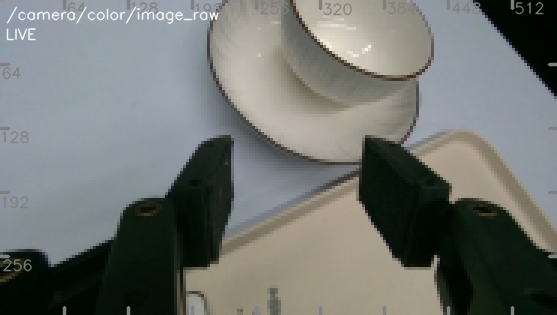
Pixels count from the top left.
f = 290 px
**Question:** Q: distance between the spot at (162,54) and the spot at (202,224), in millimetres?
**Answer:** 201mm

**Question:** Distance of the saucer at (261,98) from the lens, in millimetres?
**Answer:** 232mm

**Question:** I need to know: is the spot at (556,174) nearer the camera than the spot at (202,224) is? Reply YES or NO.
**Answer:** NO

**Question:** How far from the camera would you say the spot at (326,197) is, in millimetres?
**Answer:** 207mm

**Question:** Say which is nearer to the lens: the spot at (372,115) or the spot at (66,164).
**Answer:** the spot at (66,164)

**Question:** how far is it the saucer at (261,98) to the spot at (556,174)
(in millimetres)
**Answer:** 329mm

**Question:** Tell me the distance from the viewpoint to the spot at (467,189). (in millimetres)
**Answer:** 264mm

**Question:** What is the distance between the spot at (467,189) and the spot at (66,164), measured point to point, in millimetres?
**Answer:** 315mm

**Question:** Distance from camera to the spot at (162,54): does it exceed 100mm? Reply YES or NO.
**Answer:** YES

